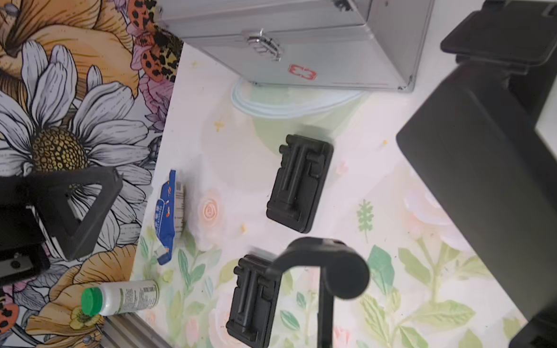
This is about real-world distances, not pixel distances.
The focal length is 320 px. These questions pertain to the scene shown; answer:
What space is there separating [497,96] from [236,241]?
0.449 m

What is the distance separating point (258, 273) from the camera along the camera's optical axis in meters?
0.426

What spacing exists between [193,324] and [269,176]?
0.262 meters

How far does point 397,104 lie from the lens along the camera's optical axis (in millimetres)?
368

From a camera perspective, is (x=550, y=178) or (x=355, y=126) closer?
(x=550, y=178)

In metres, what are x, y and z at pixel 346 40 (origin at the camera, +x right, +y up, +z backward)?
(0.063, 0.110, -0.296)

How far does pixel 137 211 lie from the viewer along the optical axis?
28.14 inches

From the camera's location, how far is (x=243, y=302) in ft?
1.422

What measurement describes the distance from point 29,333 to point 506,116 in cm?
77.9

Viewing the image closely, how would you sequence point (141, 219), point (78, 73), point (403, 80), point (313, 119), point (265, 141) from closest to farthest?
1. point (403, 80)
2. point (313, 119)
3. point (265, 141)
4. point (78, 73)
5. point (141, 219)

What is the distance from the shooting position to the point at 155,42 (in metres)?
0.690

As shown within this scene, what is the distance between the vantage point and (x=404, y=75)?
1.103ft

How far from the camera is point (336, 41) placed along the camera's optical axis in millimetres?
305

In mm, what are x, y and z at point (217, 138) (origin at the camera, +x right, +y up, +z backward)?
(-95, 51, -559)

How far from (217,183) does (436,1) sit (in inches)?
15.01

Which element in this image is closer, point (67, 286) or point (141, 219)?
point (67, 286)

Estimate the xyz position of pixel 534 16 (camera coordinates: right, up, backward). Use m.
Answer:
(0.190, 0.109, -0.227)

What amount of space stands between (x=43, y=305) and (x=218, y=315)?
34.7cm

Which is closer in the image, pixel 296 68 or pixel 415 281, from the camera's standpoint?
pixel 415 281

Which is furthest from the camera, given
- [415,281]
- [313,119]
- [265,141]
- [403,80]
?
[265,141]

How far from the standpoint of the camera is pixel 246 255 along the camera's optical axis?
46.8cm

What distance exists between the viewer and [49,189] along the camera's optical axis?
0.857 ft

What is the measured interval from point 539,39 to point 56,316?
79.7 centimetres
